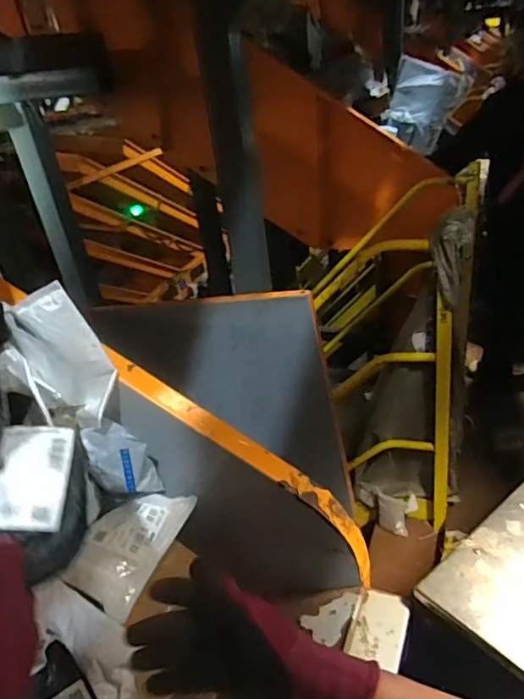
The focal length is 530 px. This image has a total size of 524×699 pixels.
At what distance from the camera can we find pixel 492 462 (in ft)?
6.136

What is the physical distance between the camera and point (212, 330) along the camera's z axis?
151.8cm

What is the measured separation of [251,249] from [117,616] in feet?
3.266

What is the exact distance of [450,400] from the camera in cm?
152.0

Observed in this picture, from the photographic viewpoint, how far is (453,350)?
4.737 feet

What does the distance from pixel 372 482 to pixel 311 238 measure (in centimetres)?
106.6

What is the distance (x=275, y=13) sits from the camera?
2261 mm

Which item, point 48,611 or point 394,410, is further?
point 394,410

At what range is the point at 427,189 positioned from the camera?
1.947 m

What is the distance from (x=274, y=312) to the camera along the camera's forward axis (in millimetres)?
1438

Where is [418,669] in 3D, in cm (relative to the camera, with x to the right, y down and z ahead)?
(21.0, 43.1, 66.1)

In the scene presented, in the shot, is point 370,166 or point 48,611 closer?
point 48,611

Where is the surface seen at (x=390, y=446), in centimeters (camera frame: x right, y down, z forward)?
(41.0, 31.0, 163.3)

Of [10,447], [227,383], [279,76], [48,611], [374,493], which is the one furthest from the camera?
[279,76]

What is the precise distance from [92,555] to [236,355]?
92.6cm

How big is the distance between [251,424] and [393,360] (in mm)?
468

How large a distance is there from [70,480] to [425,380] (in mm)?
1247

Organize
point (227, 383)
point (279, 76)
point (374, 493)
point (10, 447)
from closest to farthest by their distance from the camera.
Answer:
1. point (10, 447)
2. point (227, 383)
3. point (374, 493)
4. point (279, 76)

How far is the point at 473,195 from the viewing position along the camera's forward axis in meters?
1.917

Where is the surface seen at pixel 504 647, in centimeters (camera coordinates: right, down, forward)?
(27.9, 34.2, 56.0)

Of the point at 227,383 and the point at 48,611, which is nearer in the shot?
the point at 48,611

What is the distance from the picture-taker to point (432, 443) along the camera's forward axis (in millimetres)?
1564

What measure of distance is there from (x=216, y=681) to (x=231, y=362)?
3.824 ft
